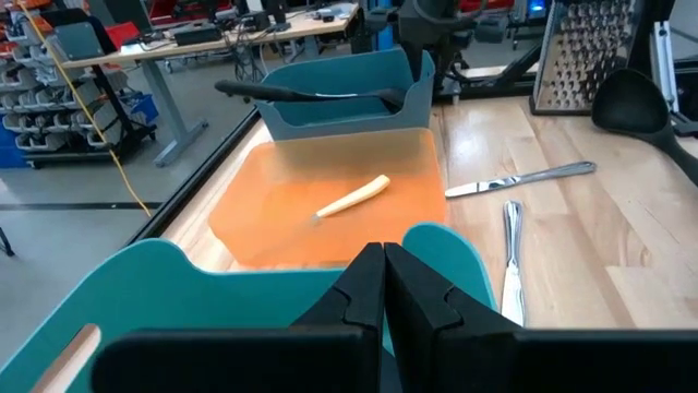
Is point 214,246 nearer the camera than point 293,27, or is it the reverse? Answer: point 214,246
Is point 582,182 farther from the camera than point 402,344? Answer yes or no. Answer: yes
Out of point 340,119 and point 297,213, which is closer in? Answer: point 297,213
How much distance separates the camera from point 141,185? Answer: 241.7 cm
Distance from point 214,246 to point 582,182? Answer: 47.6 cm
